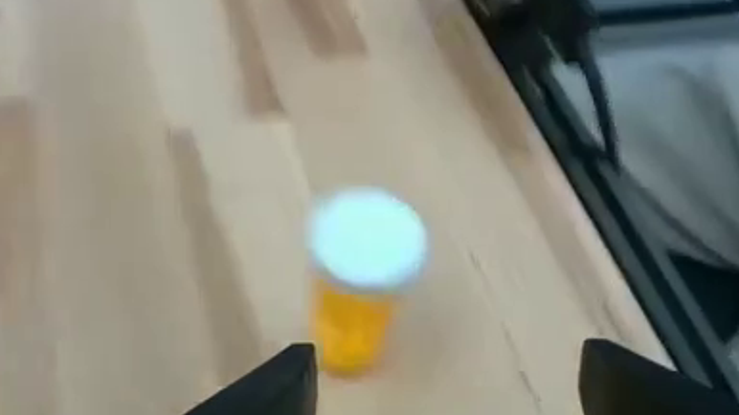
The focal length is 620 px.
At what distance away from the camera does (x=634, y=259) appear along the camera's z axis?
227 millimetres

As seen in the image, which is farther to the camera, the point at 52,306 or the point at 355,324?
the point at 52,306

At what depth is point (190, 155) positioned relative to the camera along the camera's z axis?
8.98 inches

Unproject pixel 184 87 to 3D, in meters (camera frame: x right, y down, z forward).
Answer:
(-0.071, -0.046, 0.248)

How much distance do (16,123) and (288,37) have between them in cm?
11.0

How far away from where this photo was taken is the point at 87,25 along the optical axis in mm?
261

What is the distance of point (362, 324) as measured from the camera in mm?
158

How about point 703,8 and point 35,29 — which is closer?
point 35,29

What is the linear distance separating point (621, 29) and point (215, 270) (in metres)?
1.82

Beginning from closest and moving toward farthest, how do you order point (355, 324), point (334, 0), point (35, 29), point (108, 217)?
point (355, 324)
point (108, 217)
point (35, 29)
point (334, 0)

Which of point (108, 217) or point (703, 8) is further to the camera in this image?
point (703, 8)

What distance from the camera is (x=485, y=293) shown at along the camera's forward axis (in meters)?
0.21

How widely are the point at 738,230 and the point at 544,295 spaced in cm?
44.9

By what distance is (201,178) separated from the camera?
0.22 m

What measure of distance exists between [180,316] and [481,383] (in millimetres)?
96

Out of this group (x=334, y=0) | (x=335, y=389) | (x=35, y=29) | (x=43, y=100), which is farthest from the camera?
(x=334, y=0)

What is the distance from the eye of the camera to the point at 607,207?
9.44 inches

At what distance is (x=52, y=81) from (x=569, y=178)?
0.20m

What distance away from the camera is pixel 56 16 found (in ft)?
0.86

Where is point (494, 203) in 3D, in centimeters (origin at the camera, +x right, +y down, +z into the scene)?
(4.7, -0.1, 23.3)

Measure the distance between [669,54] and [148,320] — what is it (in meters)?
0.58

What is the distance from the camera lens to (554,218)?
233 mm

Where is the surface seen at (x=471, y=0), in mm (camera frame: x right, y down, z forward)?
(47, -94, 292)
